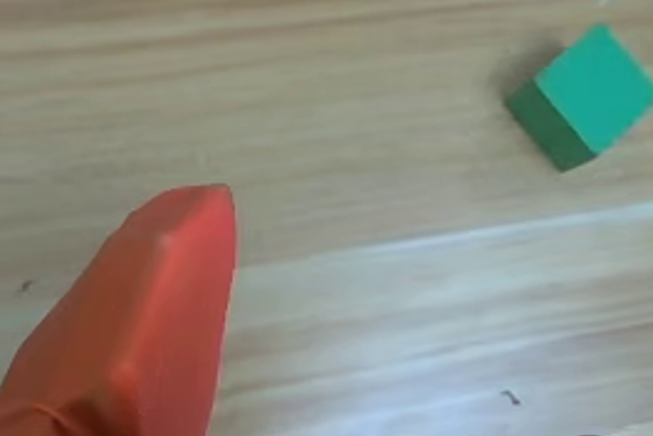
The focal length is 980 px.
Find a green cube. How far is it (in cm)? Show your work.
Location: (592, 90)
Endpoints: (537, 140), (634, 59)
Apparent span = sqrt((634 - 537)^2 + (140 - 59)^2) = 126 px
Physical span ≈ 5.2 cm
Distance from the camera = focal length * physical span / apparent span = 980 * 5.2 / 126 = 40.4 cm
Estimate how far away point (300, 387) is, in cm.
37.8
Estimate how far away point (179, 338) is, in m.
0.113
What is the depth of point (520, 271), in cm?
40.8
